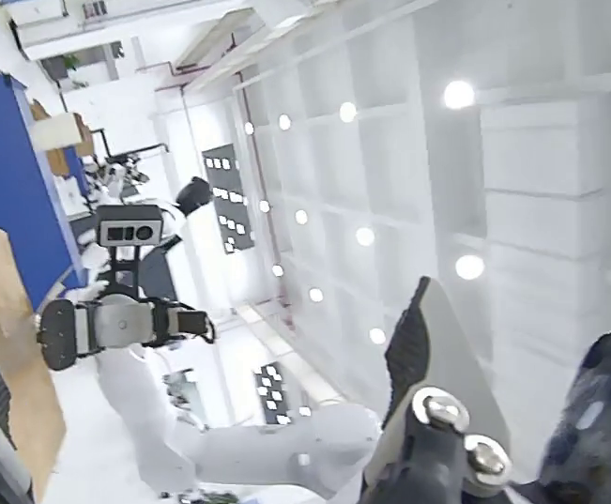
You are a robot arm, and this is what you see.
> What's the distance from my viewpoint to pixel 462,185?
Estimated at 467.7cm.
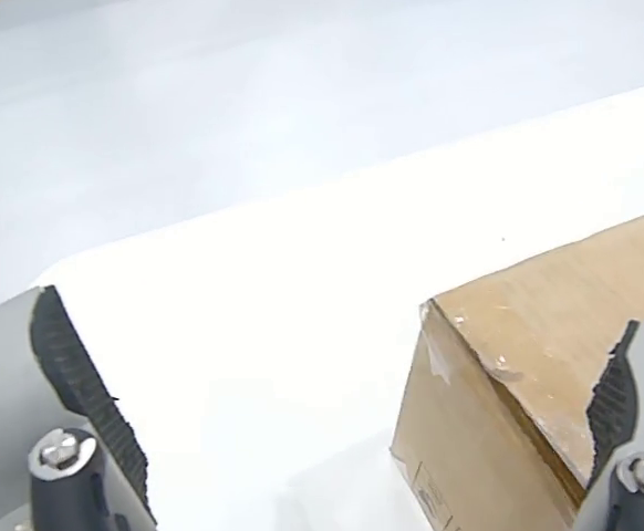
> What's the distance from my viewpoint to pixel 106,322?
Estimated at 40.2cm.
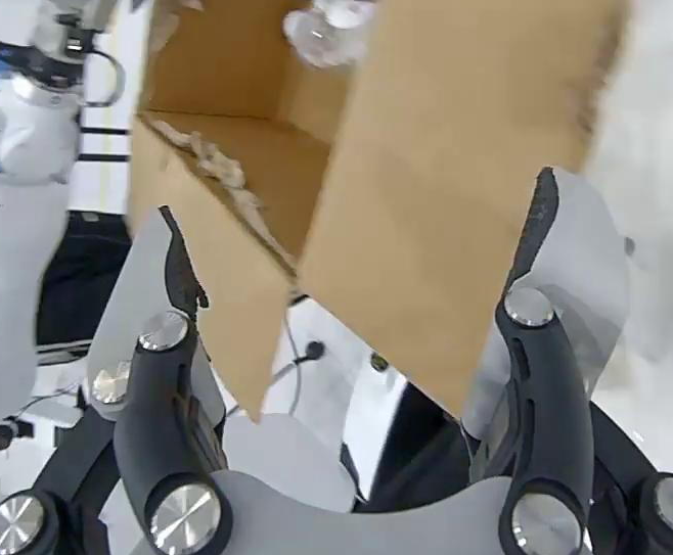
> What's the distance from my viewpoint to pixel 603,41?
Estimated at 14.4cm.
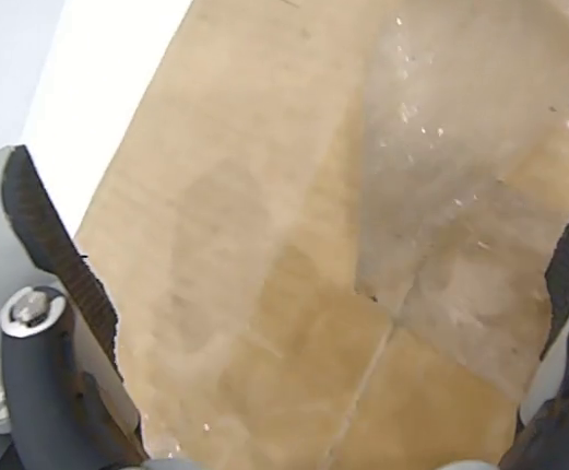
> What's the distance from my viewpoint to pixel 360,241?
Estimated at 15.5cm.
